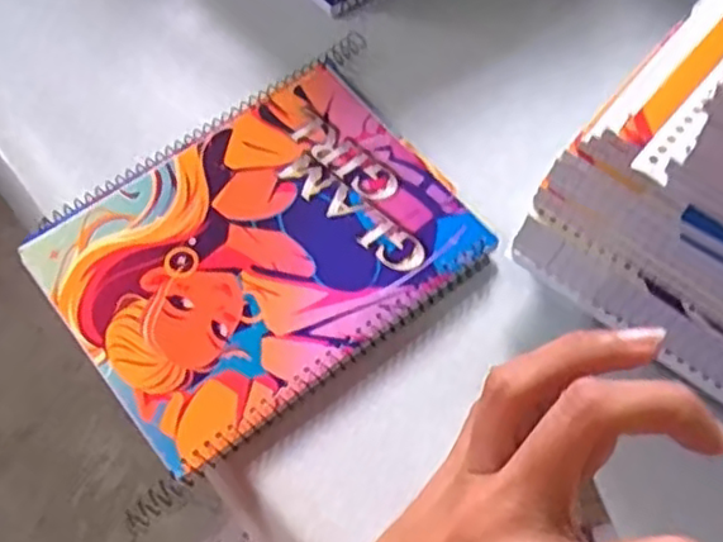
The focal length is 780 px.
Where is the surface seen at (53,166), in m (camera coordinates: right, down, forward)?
(-0.174, -0.059, 0.435)

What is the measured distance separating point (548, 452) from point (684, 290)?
0.16m

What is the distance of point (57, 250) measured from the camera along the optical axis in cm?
39.0

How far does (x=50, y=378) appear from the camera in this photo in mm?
1140

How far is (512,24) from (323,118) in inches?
5.86

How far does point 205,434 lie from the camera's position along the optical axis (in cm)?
35.3

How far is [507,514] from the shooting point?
0.704 ft

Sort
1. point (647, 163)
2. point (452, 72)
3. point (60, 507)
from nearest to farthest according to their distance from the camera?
point (647, 163), point (452, 72), point (60, 507)

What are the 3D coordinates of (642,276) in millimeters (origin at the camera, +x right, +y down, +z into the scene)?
(124, 3, 349)

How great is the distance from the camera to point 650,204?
0.33 meters

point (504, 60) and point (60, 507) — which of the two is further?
point (60, 507)

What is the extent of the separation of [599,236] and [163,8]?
0.30 meters

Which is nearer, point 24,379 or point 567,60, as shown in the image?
point 567,60

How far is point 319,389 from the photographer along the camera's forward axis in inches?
14.78

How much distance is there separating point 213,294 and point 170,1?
0.21 m

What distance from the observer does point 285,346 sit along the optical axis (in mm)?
375

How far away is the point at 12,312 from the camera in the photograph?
1.15m

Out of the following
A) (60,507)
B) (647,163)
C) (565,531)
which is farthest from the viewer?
(60,507)

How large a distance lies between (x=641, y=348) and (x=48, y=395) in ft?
3.53

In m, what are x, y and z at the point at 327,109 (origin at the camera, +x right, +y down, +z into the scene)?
(-0.019, -0.090, 0.437)

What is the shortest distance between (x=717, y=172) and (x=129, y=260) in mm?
267

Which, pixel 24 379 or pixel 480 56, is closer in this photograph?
pixel 480 56

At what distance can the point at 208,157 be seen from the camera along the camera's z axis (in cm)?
41.9
